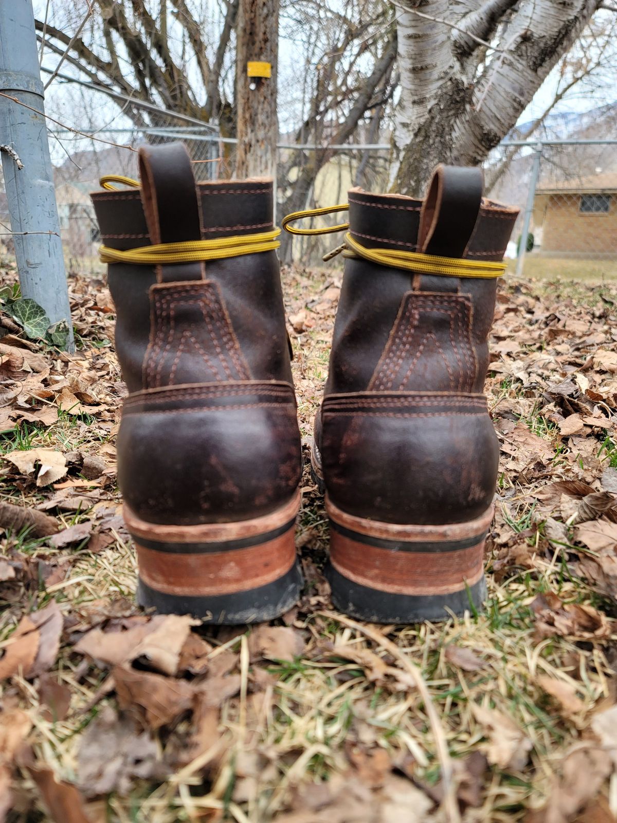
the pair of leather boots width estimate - 9.1 inches.
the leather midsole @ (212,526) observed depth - 13.3 inches.
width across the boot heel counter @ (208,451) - 3.1 inches.
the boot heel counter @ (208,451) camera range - 13.3 inches.
